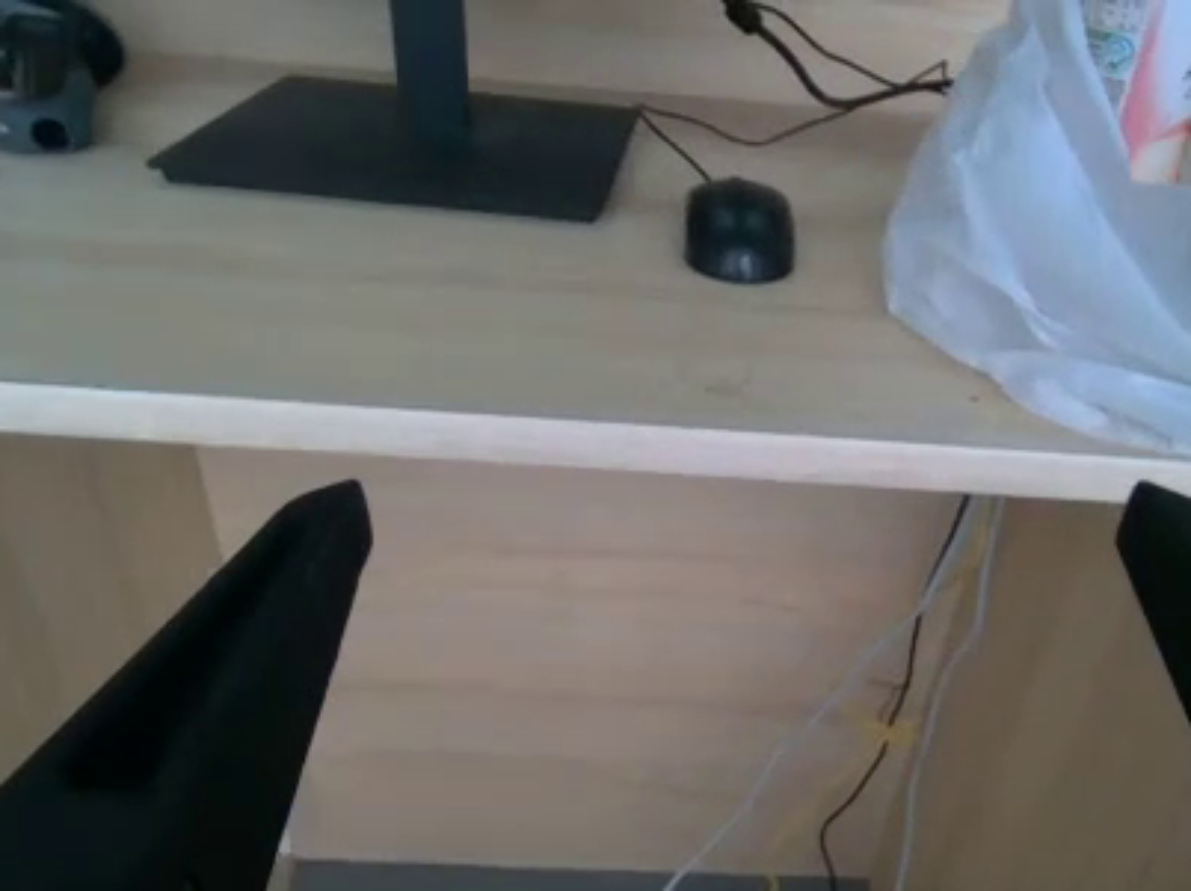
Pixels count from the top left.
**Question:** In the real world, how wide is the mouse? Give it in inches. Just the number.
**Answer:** 1.9

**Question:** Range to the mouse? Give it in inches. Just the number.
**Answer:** 17.4

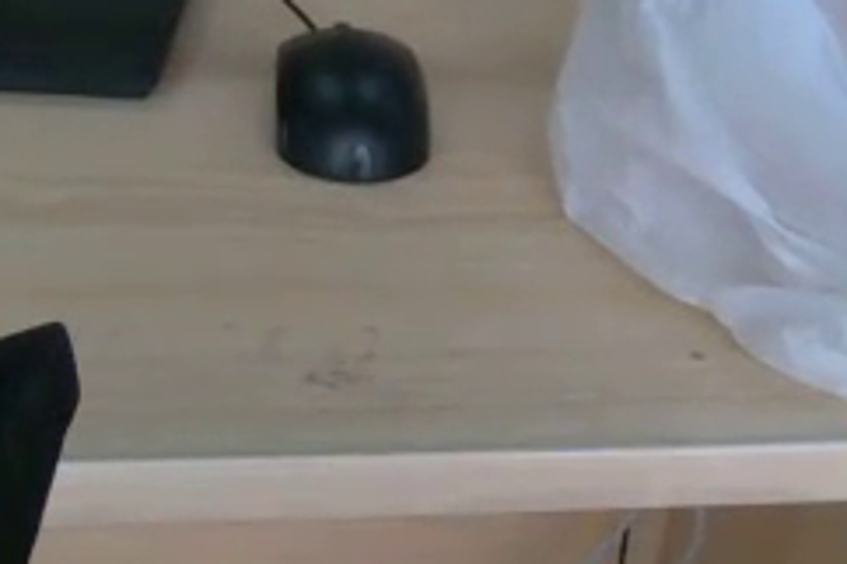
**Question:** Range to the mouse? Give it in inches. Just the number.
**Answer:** 14.6

